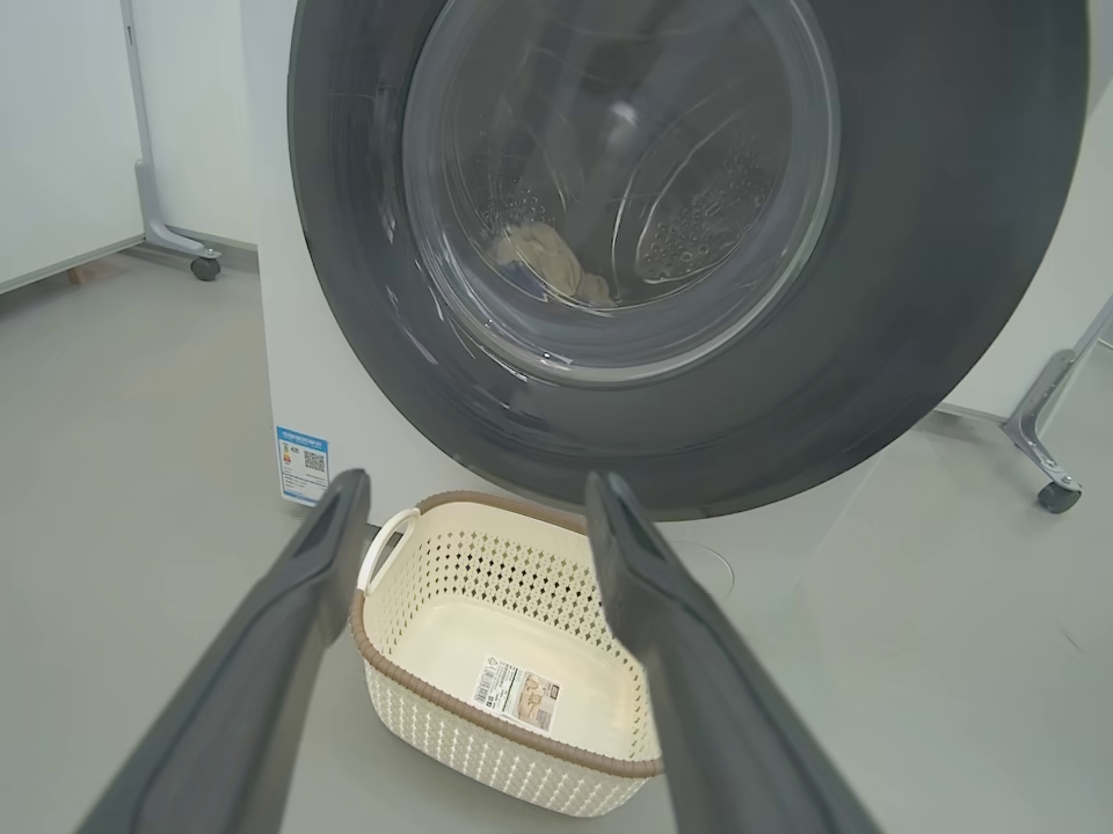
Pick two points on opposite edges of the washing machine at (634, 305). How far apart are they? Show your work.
Physical size ≈ 55.8 cm
Opposite edges: (264, 305), (1016, 305)
Apparent size = 1016 - 264 = 752 px
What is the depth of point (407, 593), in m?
0.580
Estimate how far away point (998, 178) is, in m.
0.255
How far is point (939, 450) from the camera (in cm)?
105.6
